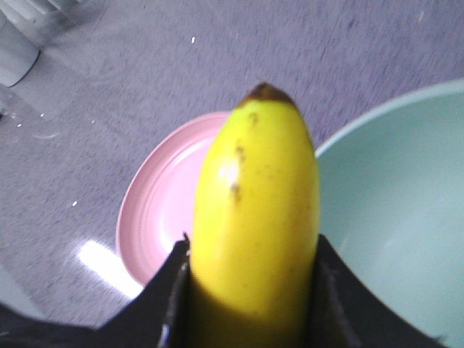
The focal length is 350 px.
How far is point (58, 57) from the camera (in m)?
0.932
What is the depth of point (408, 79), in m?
0.324
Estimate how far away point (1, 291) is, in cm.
50.6
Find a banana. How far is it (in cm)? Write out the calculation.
Pixel: (257, 214)
Opposite edges: (194, 213), (318, 222)
Span in pixels = √((318 - 194)² + (222 - 213)²) = 124 px
Physical span ≈ 3.2 cm
Distance from the camera = focal length × physical span / span in pixels = 350 × 3.2 / 124 = 9.0 cm
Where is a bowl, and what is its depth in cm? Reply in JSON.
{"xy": [392, 167], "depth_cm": 22.8}
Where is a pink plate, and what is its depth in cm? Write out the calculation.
Pixel: (156, 208)
Opposite edges: (136, 280), (187, 123)
Span in pixels = √((187 - 136)² + (280 - 123)²) = 165 px
Physical span ≈ 18.4 cm
Distance from the camera = focal length × physical span / span in pixels = 350 × 18.4 / 165 = 39.0 cm
